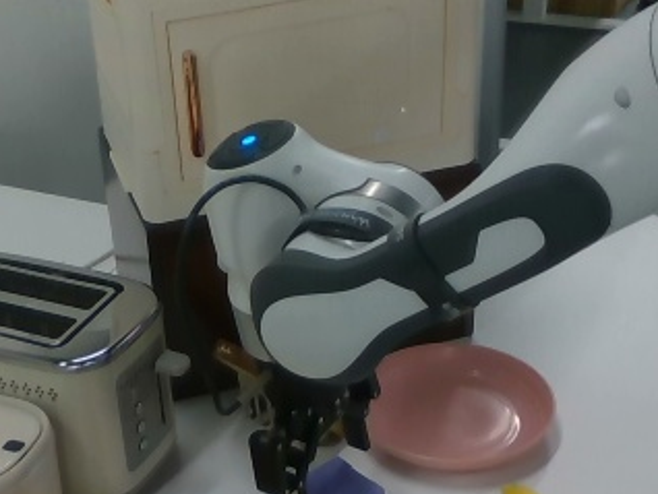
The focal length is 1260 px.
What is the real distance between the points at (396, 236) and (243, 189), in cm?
15.0
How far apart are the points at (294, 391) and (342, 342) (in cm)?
19.8
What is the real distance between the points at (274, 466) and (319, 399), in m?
0.065
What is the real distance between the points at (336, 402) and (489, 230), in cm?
34.5
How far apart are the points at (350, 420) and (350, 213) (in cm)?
31.0
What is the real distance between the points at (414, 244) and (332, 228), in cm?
9.6
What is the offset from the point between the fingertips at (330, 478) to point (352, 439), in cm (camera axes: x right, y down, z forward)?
2.2, -3.2, 2.0
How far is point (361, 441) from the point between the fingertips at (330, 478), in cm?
4.5
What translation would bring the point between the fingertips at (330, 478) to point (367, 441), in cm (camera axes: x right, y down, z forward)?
3.4, -3.2, 1.1
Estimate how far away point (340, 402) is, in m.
1.049
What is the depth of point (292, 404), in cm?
100.7
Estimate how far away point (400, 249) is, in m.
0.759
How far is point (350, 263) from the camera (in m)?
0.790
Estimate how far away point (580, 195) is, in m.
0.698
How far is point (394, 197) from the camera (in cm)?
86.2
